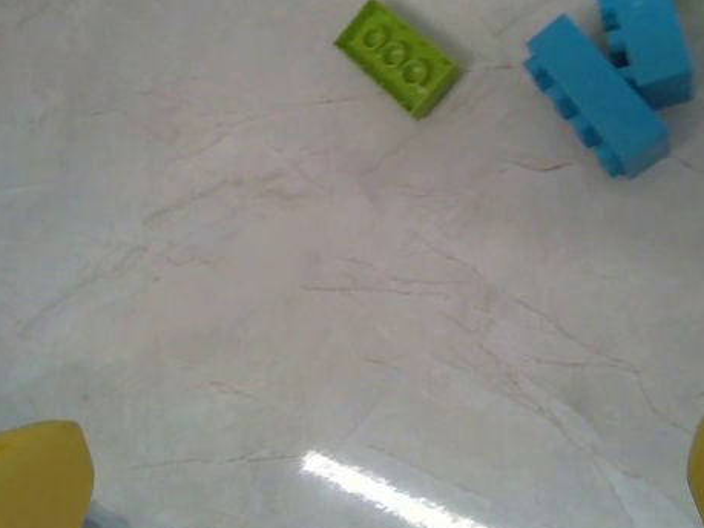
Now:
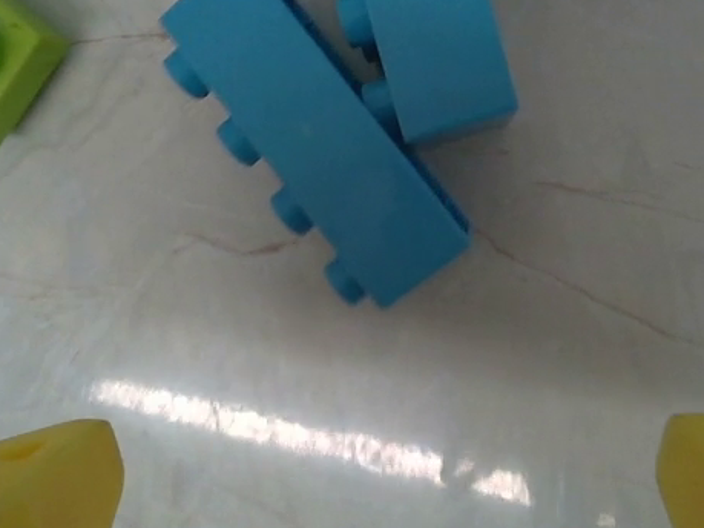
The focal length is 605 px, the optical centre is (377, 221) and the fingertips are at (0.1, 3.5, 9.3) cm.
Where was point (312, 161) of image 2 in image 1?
[594, 98]
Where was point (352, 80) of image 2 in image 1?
[614, 64]
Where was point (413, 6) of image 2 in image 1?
[644, 31]
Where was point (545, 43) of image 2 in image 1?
out of view
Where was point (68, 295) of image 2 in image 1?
[440, 195]
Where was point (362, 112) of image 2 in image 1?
[618, 77]
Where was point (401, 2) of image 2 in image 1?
[638, 31]
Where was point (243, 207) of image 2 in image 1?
[544, 146]
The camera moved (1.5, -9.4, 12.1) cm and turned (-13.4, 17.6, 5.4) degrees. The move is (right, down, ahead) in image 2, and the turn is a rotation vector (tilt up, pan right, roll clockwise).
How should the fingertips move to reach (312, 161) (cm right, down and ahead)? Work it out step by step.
Match in image 1: (594, 98)
Lens distortion: small
With the camera's turn undone = (594, 98) rotated by (13.4, -17.6, -5.4) degrees = (389, -60)
Parallax in y = -60 − 161 = -221 px
Pixels from centre = -60 − 221 = -281 px
Depth = (focal length × move down − pixels from centre × move ahead) ÷ parallax = (605 × (-9.4) − (-281) × 12.1) ÷ (-221) = (-5687 − (-3400.1)) ÷ (-221) = -2286.9 ÷ (-221) = 10.3 cm
Right of the camera = (x − centre x) × depth ÷ focal length = (312 − 377) × 10.3 ÷ 605 = -1.1 cm
Down from the camera = (y − centre y) × depth ÷ focal length = (161 − 221) × 10.3 ÷ 605 = -1.0 cm
Offset = (right, down, depth) − fingertips = (-1.1, -1.0, 10.3) − (0.1, 3.5, 9.3) = (-1.2, -4.5, 1.0) cm
Would the fingertips close on that exact spot? no
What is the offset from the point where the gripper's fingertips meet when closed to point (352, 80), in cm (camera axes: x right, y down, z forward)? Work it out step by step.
Match in image 1: (614, 64)
Lens distortion: small
With the camera's turn undone = (614, 64) rotated by (13.4, -17.6, -5.4) degrees = (406, -98)
Parallax in y = -98 − 80 = -178 px
Pixels from centre = -98 − 221 = -319 px
Depth = (focal length × move down − pixels from centre × move ahead) ÷ parallax = (605 × (-9.4) − (-319) × 12.1) ÷ (-178) = (-5687 − (-3859.9)) ÷ (-178) = -1827.1 ÷ (-178) = 10.3 cm
Right of the camera = (x − centre x) × depth ÷ focal length = (352 − 377) × 10.3 ÷ 605 = -0.4 cm
Down from the camera = (y − centre y) × depth ÷ focal length = (80 − 221) × 10.3 ÷ 605 = -2.4 cm
Offset = (right, down, depth) − fingertips = (-0.4, -2.4, 10.3) − (0.1, 3.5, 9.3) = (-0.5, -5.9, 1.0) cm
Would the fingertips close on that exact spot? no
